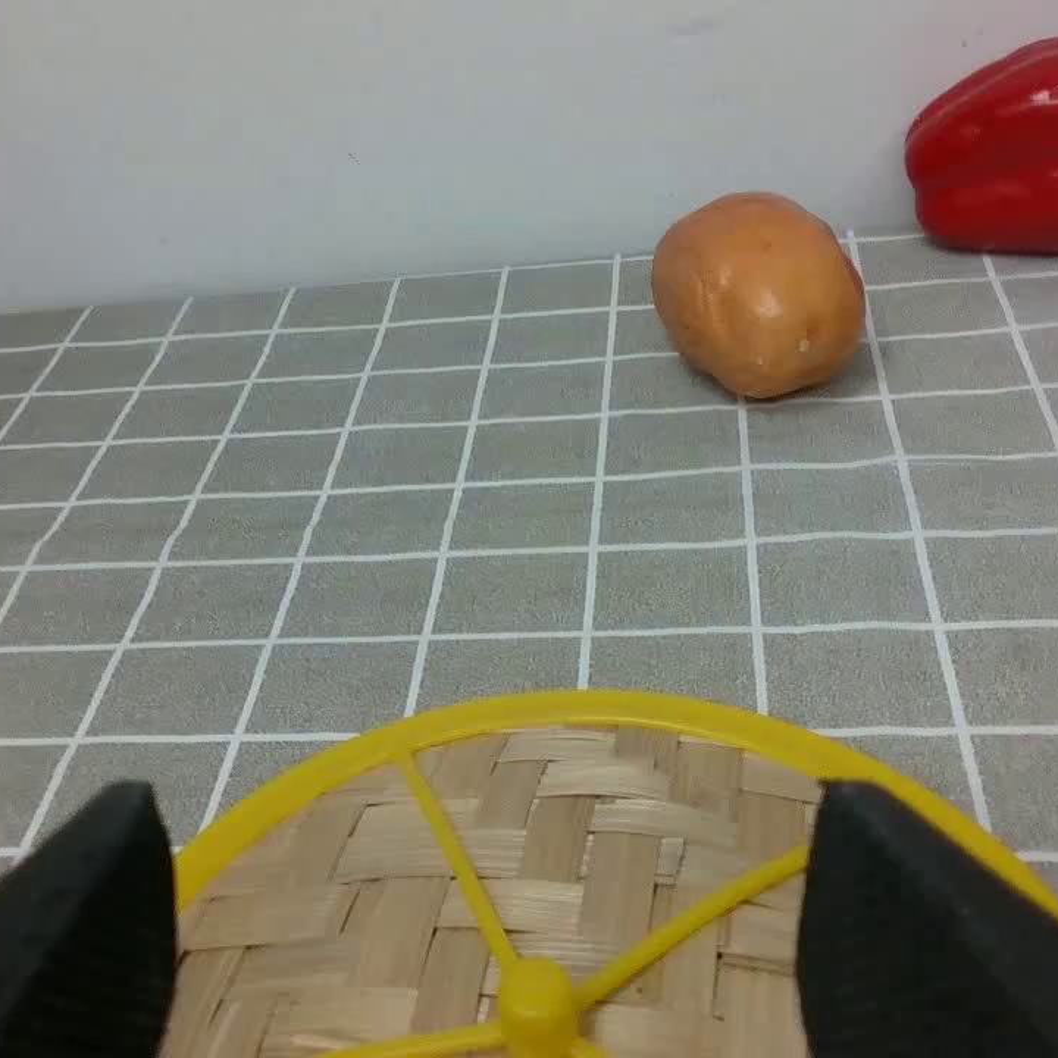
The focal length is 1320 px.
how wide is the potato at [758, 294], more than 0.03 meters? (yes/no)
yes
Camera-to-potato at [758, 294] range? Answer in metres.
approx. 0.445 meters
